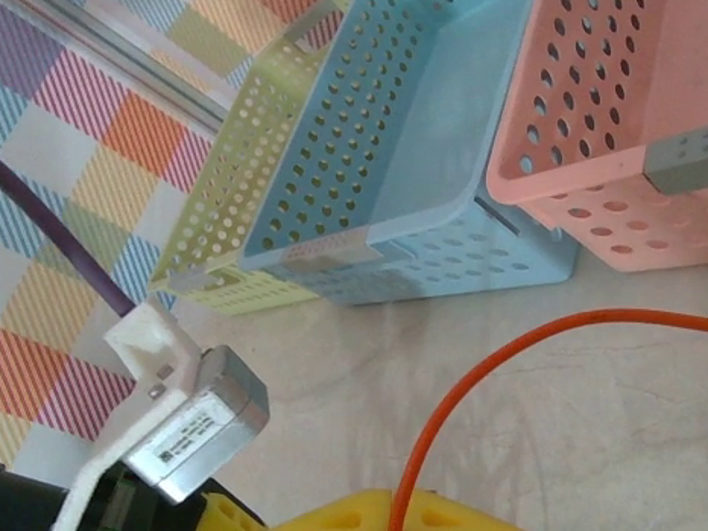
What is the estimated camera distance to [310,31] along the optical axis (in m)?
0.607

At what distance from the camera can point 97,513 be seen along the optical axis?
0.202m

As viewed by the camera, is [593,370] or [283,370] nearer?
[593,370]

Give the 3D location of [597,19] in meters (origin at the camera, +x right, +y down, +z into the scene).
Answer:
(0.115, -0.116, 0.280)

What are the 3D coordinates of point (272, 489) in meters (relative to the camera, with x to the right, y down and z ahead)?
(-0.054, 0.149, 0.393)

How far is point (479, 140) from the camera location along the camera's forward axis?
0.392 meters

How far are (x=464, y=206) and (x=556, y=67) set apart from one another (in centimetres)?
8.0

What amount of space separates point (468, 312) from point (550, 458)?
0.102m

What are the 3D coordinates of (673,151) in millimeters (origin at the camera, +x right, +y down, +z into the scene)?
(89, -32, 164)

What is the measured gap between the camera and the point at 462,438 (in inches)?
11.23

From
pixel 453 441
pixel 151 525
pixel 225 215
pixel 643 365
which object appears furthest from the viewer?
pixel 225 215

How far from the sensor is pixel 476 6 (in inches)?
19.15

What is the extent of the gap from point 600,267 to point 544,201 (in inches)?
3.10

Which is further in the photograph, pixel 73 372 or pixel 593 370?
pixel 73 372

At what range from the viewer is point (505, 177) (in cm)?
22.4

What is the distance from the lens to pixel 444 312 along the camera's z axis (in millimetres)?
342

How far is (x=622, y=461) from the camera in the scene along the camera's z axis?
0.217m

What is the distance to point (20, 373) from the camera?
72.0 cm

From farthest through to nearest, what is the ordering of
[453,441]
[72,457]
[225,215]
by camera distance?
[72,457], [225,215], [453,441]

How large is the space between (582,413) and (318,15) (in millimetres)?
475

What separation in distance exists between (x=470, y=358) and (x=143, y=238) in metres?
0.623

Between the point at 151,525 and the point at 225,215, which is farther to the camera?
the point at 225,215

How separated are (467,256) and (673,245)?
91mm
